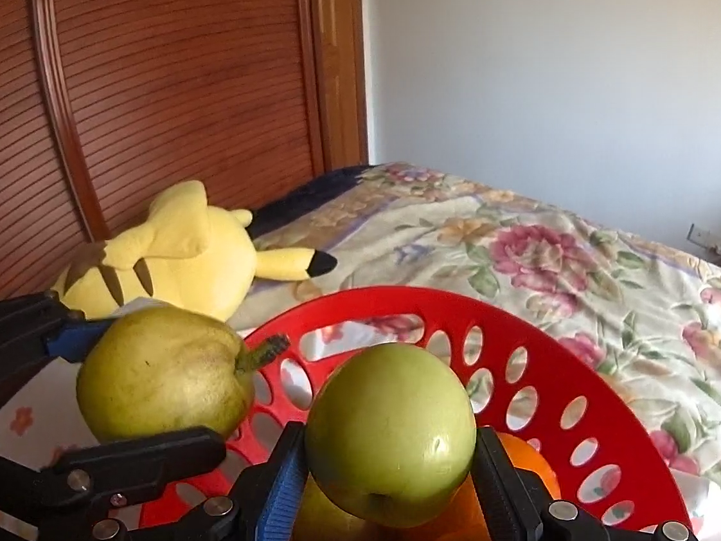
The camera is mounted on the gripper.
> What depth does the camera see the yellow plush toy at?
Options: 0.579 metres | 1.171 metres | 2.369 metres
0.579 metres
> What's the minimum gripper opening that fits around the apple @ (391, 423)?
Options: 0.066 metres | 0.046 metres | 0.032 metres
0.046 metres
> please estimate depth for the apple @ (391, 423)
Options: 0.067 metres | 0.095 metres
0.095 metres
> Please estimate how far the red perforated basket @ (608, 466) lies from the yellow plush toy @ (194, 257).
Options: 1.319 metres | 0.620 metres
0.620 metres
